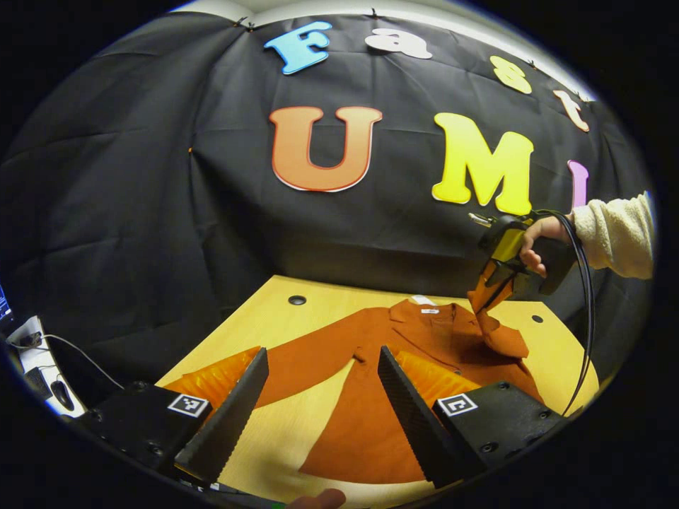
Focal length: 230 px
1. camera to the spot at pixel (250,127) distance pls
The range from the camera to the spot at pixel (250,127) is 547 millimetres.
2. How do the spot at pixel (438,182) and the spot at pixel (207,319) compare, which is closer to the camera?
Between the spot at pixel (438,182) and the spot at pixel (207,319), the lens is nearest to the spot at pixel (438,182).
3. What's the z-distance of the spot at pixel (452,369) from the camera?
Measured from the camera, the spot at pixel (452,369) is 368 millimetres away.
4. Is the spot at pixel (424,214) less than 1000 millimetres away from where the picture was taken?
yep
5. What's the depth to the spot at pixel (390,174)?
The distance between the lens and the spot at pixel (390,174) is 551 millimetres.
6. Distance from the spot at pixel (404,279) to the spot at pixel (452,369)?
The 3D distance between the spot at pixel (452,369) and the spot at pixel (404,279) comes to 362 millimetres.
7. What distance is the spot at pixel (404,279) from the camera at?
The depth of the spot at pixel (404,279) is 682 millimetres.
